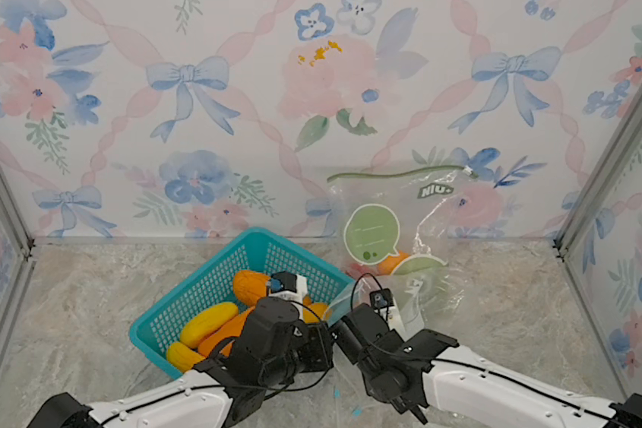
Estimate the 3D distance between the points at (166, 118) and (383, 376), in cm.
65.5
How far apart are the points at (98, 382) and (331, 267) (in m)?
0.474
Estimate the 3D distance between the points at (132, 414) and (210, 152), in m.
0.686
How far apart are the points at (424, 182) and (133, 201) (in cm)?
59.2
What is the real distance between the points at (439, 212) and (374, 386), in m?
0.421
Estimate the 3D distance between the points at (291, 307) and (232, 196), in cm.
53.1
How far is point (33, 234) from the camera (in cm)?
125.7
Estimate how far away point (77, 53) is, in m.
0.950
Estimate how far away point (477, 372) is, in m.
0.588
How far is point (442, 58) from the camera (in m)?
0.958
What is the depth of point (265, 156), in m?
1.100
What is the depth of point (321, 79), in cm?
98.5
